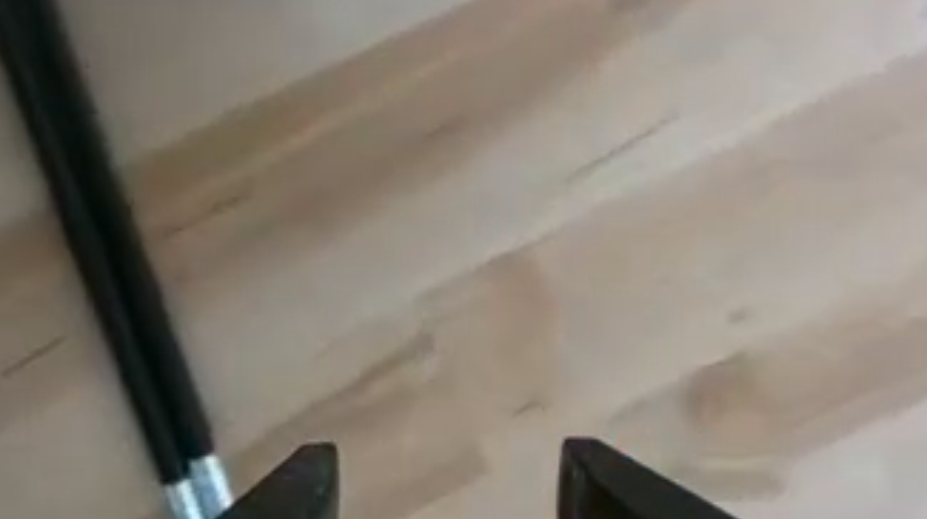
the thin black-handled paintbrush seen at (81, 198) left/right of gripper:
left
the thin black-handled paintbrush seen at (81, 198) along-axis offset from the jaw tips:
2.3 inches
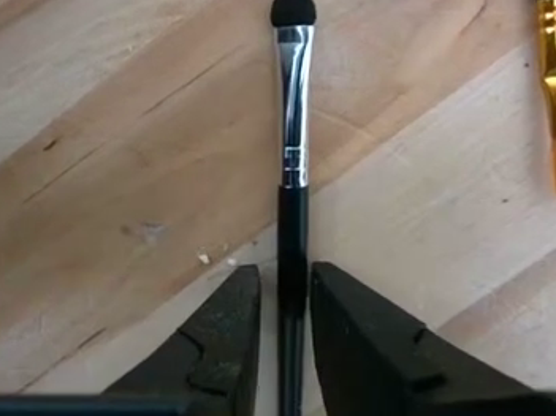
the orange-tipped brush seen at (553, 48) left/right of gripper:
right
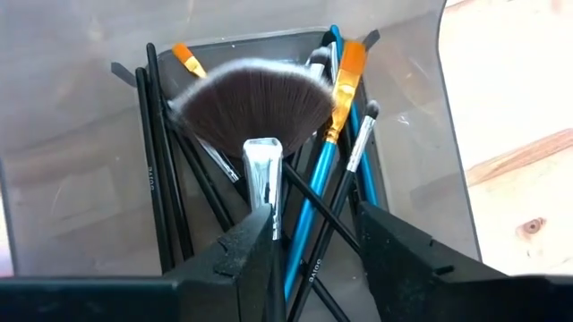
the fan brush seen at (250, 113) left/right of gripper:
left
